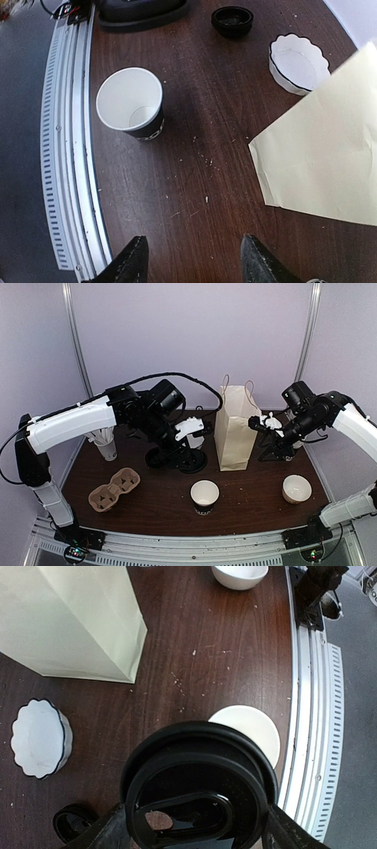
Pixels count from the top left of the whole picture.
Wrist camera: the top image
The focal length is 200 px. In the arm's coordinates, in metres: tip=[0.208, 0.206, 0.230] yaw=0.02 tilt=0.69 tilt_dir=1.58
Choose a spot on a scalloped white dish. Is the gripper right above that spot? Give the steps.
Scalloped white dish: at (298, 62)
Where the gripper would land: (193, 211)
Error right in the image ≈ 0.231 m
Error up in the image ≈ 0.281 m
Image right, in the arm's axes = (cos(yaw), sin(yaw)) = (cos(0.02), sin(0.02)) = (1.000, 0.020)
Image up, in the arm's axes = (-sin(yaw), cos(yaw)) = (-0.020, 1.000)
Move = error right * image right + error up * image up = 0.231 * (1.000, 0.020) + 0.281 * (-0.020, 1.000) = (0.225, 0.286) m
New position = tip + move = (0.208, 0.206) + (0.225, 0.286) = (0.433, 0.492) m
Distance to move = sqrt(0.225^2 + 0.286^2) = 0.364 m
Lined up (within 0.02 m)? 0.364 >= 0.02, so no
